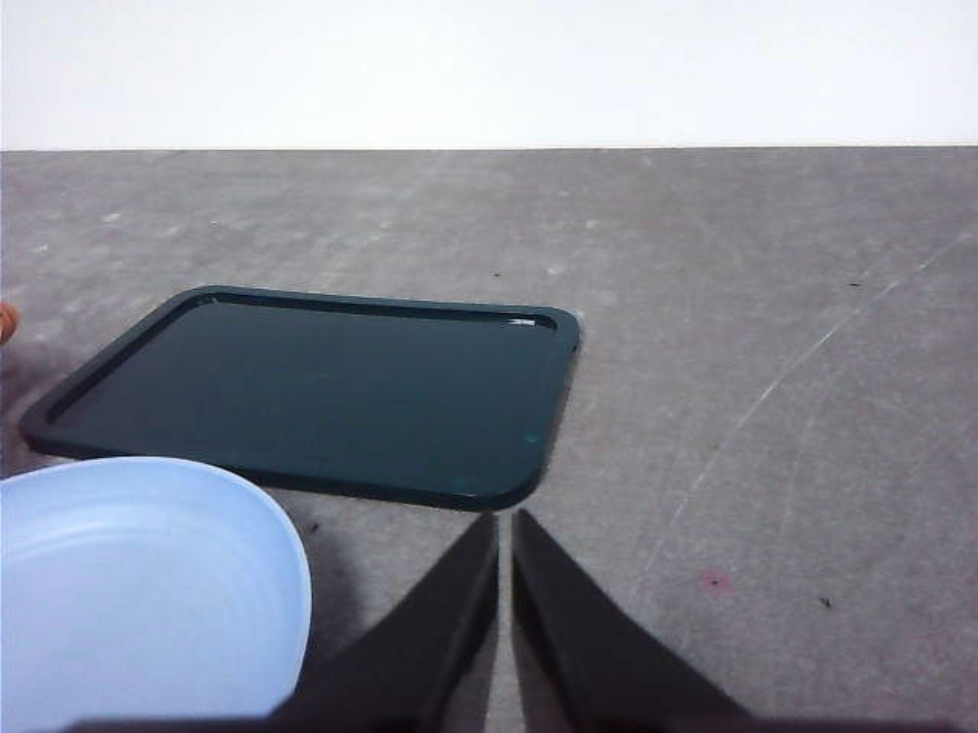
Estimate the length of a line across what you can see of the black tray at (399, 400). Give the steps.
True size ≈ 26.6 cm
Edges: (66, 379), (555, 411)
Apparent size = sqrt((555 - 66)^2 + (411 - 379)^2) = 490 px
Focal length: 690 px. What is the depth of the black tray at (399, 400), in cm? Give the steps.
Distance = focal length * true size / apparent size = 690 * 26.6 / 490 = 37.5 cm
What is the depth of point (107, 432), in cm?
34.5
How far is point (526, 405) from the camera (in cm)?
34.0
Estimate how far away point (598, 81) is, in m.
0.673
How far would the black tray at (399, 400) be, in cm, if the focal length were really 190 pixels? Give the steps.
Distance = focal length * true size / apparent size = 190 * 26.6 / 490 = 10.3 cm
